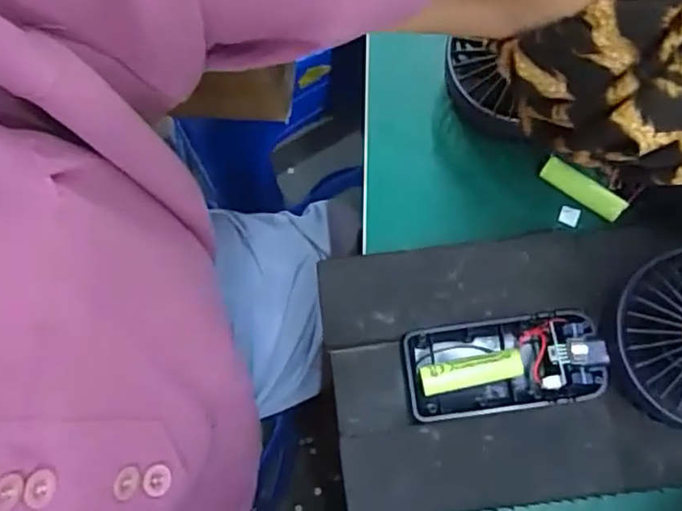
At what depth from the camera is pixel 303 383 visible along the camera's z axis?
0.597 m

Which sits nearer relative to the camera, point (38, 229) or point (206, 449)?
point (38, 229)

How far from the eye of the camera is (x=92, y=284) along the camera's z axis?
8.68 inches

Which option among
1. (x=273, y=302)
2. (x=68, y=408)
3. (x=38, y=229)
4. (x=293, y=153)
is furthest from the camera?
(x=293, y=153)

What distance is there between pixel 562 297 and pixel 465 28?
151 mm

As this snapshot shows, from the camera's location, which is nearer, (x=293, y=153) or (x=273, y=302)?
(x=273, y=302)

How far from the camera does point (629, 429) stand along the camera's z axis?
0.324 metres

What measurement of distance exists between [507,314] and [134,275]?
0.598 ft

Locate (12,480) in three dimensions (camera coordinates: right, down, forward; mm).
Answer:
(-103, 71, 206)

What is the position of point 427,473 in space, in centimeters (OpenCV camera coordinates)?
(4.3, 10.8, 31.3)

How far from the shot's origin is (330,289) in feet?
1.106

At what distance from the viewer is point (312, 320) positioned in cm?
57.8

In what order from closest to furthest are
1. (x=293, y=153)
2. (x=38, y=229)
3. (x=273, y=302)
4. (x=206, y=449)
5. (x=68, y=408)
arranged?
(x=38, y=229)
(x=68, y=408)
(x=206, y=449)
(x=273, y=302)
(x=293, y=153)

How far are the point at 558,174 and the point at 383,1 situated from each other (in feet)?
0.680

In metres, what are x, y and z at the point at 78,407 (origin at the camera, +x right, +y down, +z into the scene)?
(-0.091, 0.053, 0.227)

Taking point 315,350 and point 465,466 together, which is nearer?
point 465,466

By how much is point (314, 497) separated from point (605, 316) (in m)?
0.818

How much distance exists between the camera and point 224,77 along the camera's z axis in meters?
0.539

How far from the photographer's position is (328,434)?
41.17 inches

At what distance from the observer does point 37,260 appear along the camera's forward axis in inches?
7.84

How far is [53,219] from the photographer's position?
0.199 metres

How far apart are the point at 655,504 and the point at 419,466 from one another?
0.127 m

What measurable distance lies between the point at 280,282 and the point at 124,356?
1.032 feet
